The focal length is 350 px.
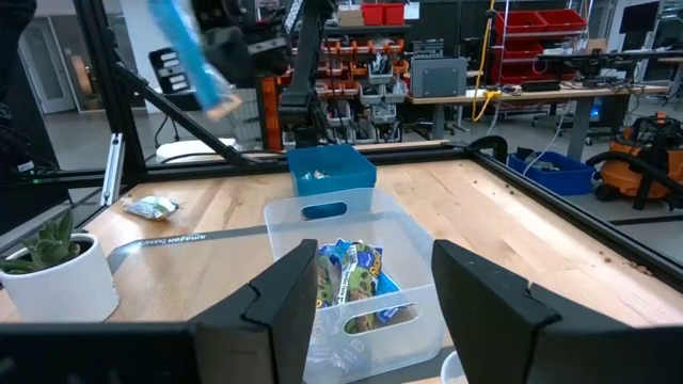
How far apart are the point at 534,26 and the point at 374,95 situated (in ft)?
7.773

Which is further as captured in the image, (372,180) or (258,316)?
(372,180)

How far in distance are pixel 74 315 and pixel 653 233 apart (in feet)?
8.340

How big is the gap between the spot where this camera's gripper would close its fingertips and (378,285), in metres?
0.223

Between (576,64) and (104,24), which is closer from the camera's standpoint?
(104,24)

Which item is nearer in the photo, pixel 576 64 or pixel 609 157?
pixel 609 157

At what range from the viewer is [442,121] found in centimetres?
260.2

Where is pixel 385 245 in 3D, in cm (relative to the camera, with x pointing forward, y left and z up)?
(44.6, -5.6, -6.8)

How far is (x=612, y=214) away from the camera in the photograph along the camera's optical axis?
83.40 inches

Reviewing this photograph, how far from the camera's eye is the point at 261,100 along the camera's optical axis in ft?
7.896

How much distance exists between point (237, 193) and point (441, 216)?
14.22 inches

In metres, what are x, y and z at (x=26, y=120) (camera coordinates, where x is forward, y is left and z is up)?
(2.190, 2.017, 0.464)

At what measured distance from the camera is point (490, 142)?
766 millimetres

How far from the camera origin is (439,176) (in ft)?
2.227

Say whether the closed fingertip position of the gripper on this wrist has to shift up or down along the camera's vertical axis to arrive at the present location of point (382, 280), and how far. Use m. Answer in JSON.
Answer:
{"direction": "down", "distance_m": 0.064}

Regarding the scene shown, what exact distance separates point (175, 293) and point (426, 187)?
1.433 ft

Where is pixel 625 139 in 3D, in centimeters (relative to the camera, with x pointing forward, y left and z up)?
(228.3, -189.1, 35.6)

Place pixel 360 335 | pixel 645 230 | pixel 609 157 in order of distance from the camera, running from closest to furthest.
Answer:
pixel 360 335, pixel 645 230, pixel 609 157

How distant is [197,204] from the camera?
59.5 cm

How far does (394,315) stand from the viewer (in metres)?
0.311

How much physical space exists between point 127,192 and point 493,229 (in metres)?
0.653

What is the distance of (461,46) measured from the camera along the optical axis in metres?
3.459

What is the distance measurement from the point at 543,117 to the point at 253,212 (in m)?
4.142

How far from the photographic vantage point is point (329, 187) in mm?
524

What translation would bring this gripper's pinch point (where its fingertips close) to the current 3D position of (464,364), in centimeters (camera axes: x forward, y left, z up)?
(-2.3, -2.0, -2.4)

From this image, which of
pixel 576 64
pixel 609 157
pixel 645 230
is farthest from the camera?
pixel 576 64

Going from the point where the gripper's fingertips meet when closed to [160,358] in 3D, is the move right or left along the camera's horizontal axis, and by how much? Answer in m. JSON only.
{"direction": "left", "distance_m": 0.029}
